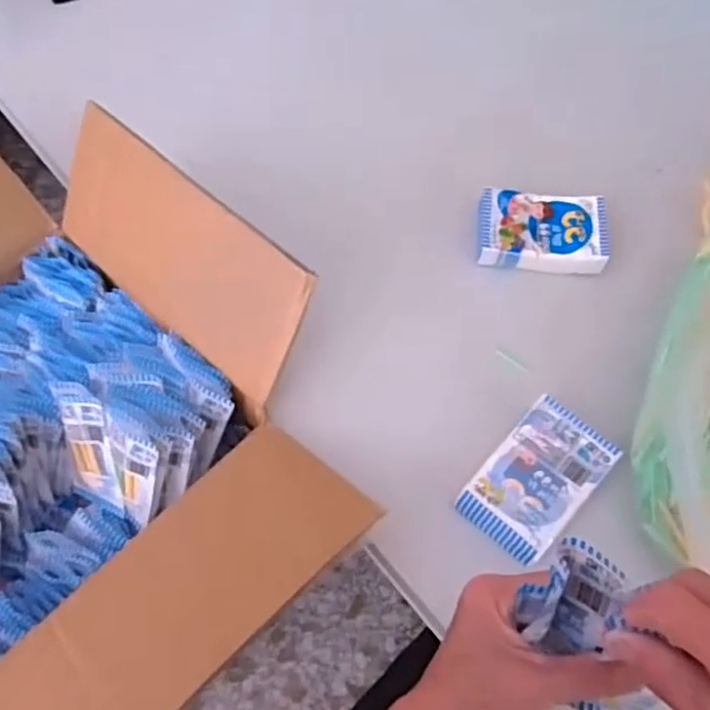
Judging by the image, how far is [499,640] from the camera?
1.131 ft

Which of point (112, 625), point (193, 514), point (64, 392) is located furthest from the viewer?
point (64, 392)

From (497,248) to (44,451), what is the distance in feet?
1.340

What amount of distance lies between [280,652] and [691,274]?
2.760 feet

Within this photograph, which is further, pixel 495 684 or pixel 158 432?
pixel 158 432

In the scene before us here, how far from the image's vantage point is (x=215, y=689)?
1063mm

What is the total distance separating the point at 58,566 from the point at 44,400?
134mm

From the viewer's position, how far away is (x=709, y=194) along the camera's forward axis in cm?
61.9

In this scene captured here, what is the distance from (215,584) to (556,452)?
0.847ft

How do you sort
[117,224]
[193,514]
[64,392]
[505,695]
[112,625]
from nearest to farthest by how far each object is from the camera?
1. [505,695]
2. [112,625]
3. [193,514]
4. [64,392]
5. [117,224]

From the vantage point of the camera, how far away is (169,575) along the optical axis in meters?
0.464

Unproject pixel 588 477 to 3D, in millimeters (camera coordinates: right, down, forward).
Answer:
(169, 89, 510)

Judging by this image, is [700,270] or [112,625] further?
[700,270]

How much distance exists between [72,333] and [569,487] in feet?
1.374

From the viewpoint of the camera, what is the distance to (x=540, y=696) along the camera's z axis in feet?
1.117

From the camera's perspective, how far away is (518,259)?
0.598 m

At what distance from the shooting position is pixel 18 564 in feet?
1.927

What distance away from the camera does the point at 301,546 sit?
450 mm

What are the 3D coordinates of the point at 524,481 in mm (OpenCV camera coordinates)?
(123, 92, 511)

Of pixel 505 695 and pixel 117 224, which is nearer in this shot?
pixel 505 695

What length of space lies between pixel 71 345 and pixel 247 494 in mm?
218

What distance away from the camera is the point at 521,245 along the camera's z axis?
59.8cm

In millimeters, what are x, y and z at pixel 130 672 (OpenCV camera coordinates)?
(-133, 189, 418)
